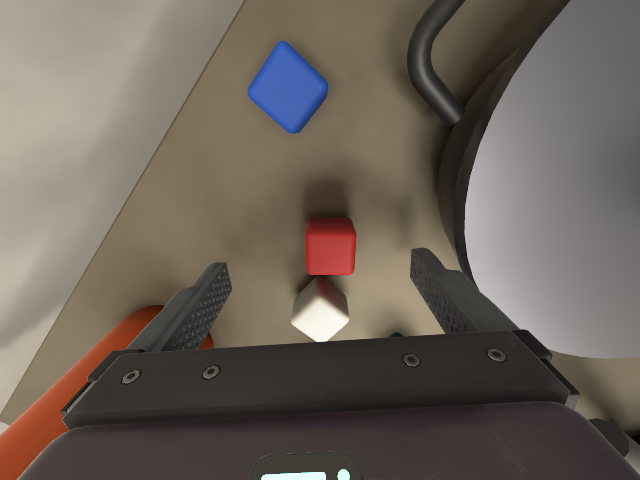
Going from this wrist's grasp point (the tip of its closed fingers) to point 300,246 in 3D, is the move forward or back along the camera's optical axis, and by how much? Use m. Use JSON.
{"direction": "forward", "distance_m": 0.022}

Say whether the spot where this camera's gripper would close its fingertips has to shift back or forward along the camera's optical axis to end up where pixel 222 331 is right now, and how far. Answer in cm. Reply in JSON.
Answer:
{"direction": "forward", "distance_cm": 5.0}

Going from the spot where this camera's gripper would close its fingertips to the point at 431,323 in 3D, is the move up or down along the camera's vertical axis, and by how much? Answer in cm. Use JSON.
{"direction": "down", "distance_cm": 4.8}

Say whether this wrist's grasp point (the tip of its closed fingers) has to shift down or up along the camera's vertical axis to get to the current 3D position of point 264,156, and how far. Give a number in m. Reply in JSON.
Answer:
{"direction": "up", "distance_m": 0.070}

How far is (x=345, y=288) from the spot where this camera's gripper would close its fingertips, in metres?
0.044

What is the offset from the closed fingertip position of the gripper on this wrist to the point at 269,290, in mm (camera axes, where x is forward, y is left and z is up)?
(36, 37, -20)

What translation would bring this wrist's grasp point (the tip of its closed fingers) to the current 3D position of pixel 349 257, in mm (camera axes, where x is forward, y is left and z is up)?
(-8, -18, 8)

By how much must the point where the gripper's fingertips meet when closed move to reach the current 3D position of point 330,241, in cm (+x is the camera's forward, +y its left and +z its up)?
(-1.1, -0.7, 1.7)

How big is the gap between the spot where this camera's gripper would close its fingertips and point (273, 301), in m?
0.060

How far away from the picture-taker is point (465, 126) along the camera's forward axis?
0.414ft

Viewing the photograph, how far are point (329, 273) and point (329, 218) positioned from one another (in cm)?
3.6

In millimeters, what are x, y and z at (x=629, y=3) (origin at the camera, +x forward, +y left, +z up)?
(89, -103, 79)

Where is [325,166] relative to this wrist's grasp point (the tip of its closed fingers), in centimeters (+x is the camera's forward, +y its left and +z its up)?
(0.3, -0.4, 6.4)

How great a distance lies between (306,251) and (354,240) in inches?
1.13

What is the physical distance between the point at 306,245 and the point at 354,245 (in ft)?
0.091

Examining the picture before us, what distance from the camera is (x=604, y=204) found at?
0.114 metres

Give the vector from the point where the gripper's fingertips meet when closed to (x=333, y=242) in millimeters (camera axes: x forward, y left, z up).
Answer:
(-11, -8, 17)

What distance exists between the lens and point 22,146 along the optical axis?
0.483 ft

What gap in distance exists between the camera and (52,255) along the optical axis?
0.805ft

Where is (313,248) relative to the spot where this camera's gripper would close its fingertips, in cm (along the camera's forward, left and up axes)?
(-1.0, 0.3, 1.3)
